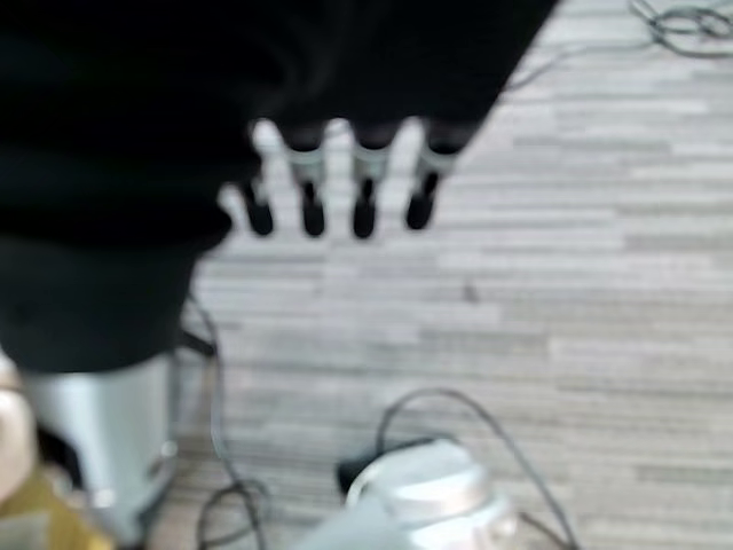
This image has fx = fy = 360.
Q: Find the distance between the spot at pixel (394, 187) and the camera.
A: ~83.8cm
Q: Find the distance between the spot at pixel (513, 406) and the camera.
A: ~60.3cm
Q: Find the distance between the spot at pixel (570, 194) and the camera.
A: ~76.4cm
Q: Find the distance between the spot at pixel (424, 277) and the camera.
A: ~72.7cm
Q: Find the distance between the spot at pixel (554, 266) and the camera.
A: ~70.0cm
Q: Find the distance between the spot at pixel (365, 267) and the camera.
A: ~75.6cm
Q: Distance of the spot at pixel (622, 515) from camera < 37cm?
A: no
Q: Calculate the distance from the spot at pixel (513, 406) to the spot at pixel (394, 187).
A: ~52.1cm
